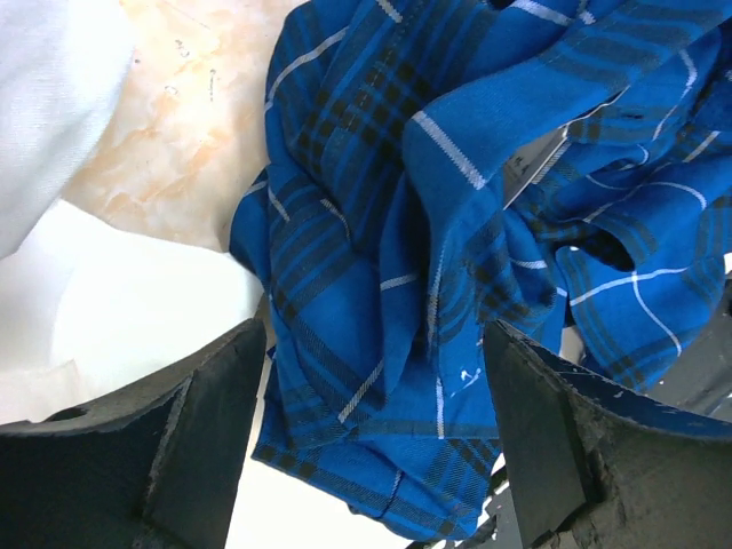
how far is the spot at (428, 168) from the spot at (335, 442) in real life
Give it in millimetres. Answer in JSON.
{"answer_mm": 123}
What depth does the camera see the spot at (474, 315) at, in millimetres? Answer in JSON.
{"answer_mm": 193}
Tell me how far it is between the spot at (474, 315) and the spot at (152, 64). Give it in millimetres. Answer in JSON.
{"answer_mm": 221}
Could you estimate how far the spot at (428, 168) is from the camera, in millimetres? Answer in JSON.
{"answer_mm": 140}
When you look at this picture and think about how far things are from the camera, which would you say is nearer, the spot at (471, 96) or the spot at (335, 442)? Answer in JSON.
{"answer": "spot at (471, 96)"}
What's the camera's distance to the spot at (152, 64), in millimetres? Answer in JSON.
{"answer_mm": 247}
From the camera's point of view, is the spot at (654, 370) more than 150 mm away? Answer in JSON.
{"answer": true}
